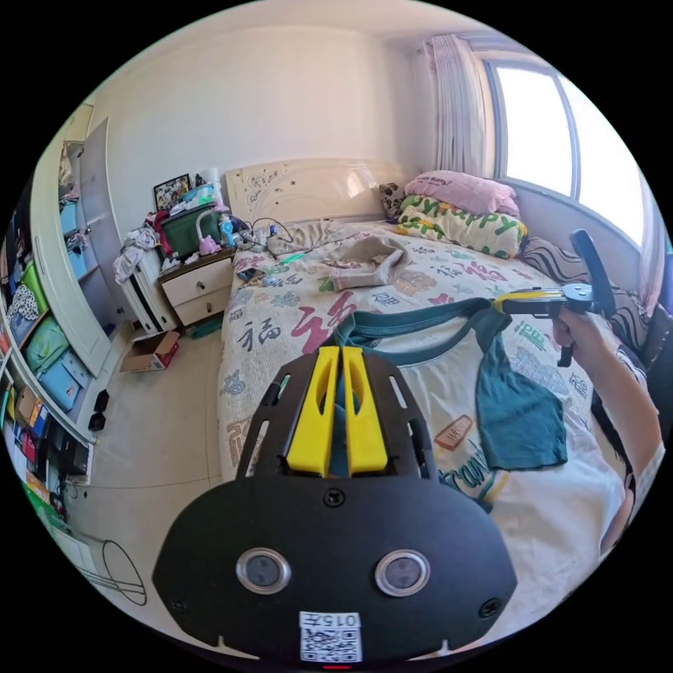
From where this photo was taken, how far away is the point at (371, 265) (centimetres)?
63.2 cm.
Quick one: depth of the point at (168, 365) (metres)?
1.012 m.
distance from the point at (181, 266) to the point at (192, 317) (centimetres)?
35.4 cm.
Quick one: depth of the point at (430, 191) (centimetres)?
111.1 cm.
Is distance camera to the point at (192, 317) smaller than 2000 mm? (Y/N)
Y.
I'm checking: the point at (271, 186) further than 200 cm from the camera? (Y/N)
N.
